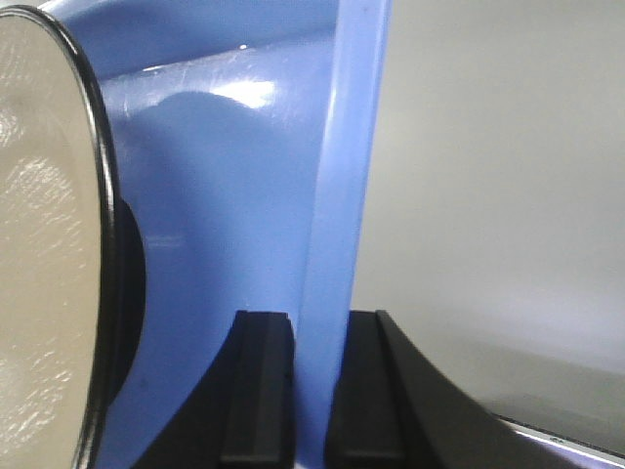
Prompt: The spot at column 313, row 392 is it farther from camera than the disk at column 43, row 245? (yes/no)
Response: No

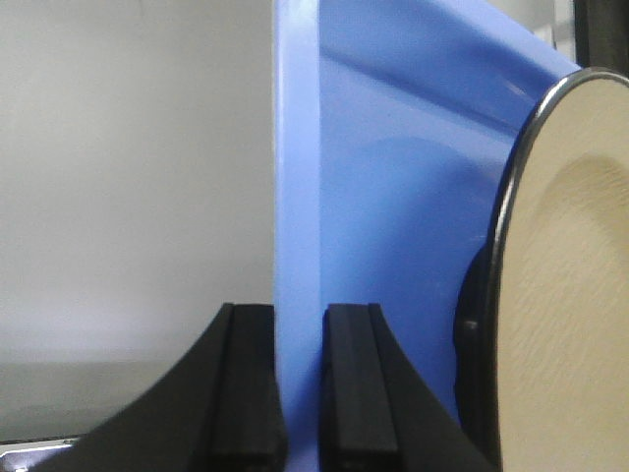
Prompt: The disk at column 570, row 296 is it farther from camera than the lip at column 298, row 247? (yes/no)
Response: Yes

